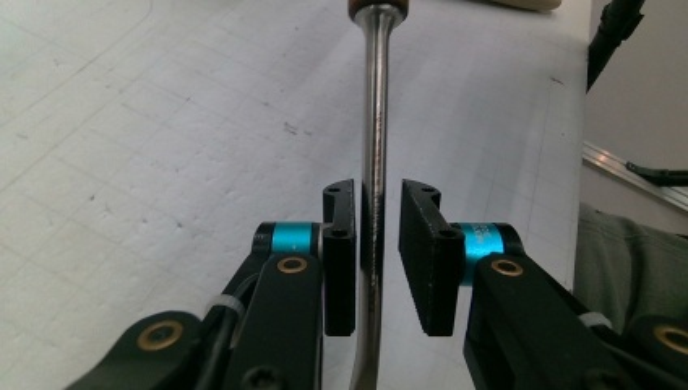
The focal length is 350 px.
Q: how far away is pixel column 495, row 189 from the camera in this shot
Give it in cm. Number only.
A: 19.4
Q: How far off is pixel column 247, row 186 from pixel column 408, row 322? Give it in cm. Number only.
A: 9.6
Q: So how far away from us is pixel column 408, row 322 in this picture? Give it in cm. Number only.
A: 15.0
Q: Find the distance between pixel column 625, row 199 and the camera. Give it in cm. Number only.
A: 106.1
Q: Estimate the camera's range to pixel column 205, row 156. Give it in cm. Number only.
A: 17.2
Q: Along the viewing direction, how far away is pixel column 395, row 153? Give it in cm. Number only.
A: 19.3
